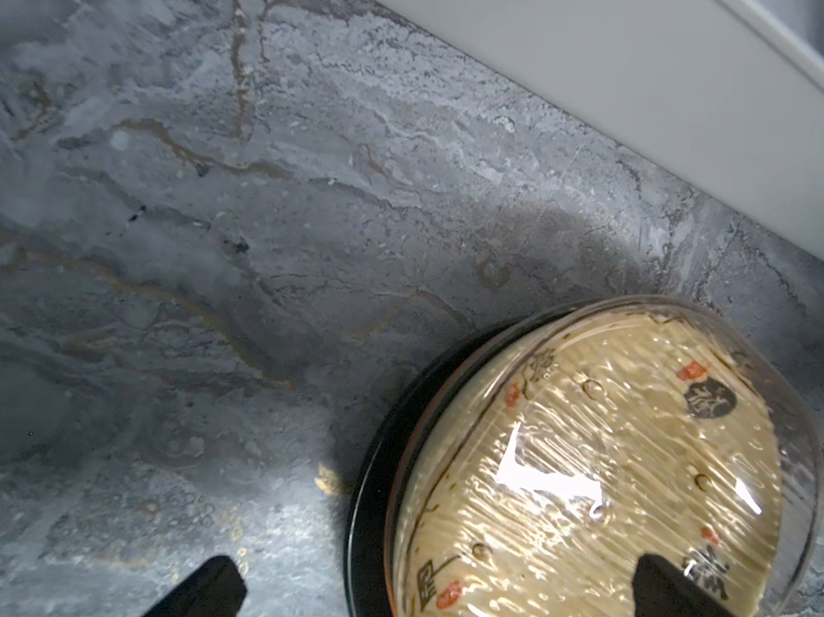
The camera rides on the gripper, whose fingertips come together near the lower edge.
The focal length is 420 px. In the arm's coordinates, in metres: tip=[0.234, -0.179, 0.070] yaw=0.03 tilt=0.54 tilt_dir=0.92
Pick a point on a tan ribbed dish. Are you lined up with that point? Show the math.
Tan ribbed dish: at (598, 452)
Going straight down, the gripper lands at: (384, 503)
Error right in the image: about 0.079 m
Error up in the image: about 0.010 m
Image right, in the arm's axes = (cos(yaw), sin(yaw)) = (cos(0.03), sin(0.03)) = (1.000, 0.030)
Image up, in the arm's axes = (-sin(yaw), cos(yaw)) = (-0.030, 1.000)
Move = error right * image right + error up * image up = 0.079 * (1.000, 0.030) + 0.010 * (-0.030, 1.000) = (0.079, 0.012) m
New position = tip + move = (0.234, -0.179) + (0.079, 0.012) = (0.313, -0.167) m
Length of the move = sqrt(0.079^2 + 0.012^2) = 0.080 m
Lined up (within 0.02 m)? 0.080 >= 0.02, so no
